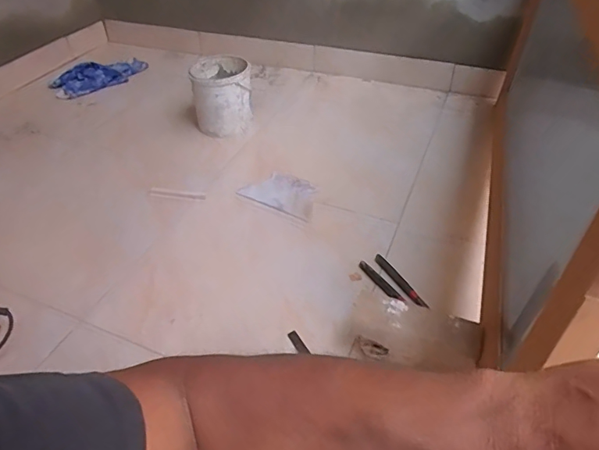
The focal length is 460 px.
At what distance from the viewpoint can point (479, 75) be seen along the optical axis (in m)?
1.426

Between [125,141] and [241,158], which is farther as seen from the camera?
[125,141]

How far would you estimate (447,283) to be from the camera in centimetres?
95.4

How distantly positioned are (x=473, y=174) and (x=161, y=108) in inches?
40.10

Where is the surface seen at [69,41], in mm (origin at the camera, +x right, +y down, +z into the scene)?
(-957, -766, 1828)

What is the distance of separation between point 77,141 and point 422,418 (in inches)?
60.59

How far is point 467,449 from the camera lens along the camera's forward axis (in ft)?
0.932

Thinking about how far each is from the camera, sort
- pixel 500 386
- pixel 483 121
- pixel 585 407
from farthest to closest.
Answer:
pixel 483 121 > pixel 500 386 > pixel 585 407

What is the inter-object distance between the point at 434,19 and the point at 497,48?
20.9 centimetres

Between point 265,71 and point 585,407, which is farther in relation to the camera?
point 265,71

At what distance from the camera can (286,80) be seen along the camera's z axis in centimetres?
161.3

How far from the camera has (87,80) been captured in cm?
162.1

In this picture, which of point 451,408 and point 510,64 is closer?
point 451,408

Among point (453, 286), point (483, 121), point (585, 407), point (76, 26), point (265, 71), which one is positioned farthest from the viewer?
point (76, 26)

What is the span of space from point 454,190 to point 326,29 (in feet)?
2.504

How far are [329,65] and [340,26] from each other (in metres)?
0.141

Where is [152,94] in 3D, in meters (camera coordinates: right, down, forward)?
(-0.535, -0.476, 1.626)

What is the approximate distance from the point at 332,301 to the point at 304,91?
2.914 feet

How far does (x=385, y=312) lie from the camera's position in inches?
30.00

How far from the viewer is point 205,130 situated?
53.12 inches

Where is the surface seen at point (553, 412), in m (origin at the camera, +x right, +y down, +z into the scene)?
(0.142, 0.103, 0.271)

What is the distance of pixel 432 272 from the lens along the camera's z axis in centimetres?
97.5

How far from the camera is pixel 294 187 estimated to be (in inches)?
45.80
